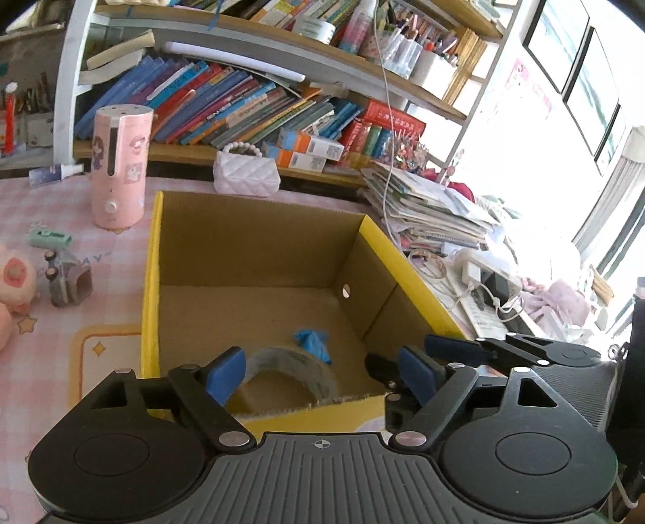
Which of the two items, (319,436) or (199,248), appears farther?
(199,248)

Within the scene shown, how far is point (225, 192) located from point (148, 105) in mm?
268

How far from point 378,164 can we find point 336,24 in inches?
14.07

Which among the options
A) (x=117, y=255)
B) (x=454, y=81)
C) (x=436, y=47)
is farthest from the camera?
(x=454, y=81)

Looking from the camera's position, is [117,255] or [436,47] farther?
[436,47]

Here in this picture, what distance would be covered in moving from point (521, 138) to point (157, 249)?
5.610 ft

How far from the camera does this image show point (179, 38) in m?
0.43

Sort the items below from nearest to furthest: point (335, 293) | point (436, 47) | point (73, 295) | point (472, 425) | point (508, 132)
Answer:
point (472, 425) < point (73, 295) < point (335, 293) < point (436, 47) < point (508, 132)

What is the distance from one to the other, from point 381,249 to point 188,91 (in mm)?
512

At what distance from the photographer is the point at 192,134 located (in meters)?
0.55

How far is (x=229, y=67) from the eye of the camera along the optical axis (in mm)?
488

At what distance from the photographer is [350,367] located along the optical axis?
1.068 ft

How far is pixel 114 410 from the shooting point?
6.0 centimetres

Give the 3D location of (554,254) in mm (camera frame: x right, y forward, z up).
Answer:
(1743, 1789, 178)

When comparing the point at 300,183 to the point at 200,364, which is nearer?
the point at 200,364

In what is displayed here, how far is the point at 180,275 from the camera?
312 mm

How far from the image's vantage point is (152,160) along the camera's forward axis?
498 millimetres

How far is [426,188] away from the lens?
60.4cm

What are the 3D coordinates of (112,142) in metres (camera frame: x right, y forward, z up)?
(-0.254, 0.268, 0.164)

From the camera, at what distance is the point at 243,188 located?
52.5cm

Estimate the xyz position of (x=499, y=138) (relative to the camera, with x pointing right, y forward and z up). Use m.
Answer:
(0.851, 1.169, 0.680)

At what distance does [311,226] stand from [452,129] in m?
0.83

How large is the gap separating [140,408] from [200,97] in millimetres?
635
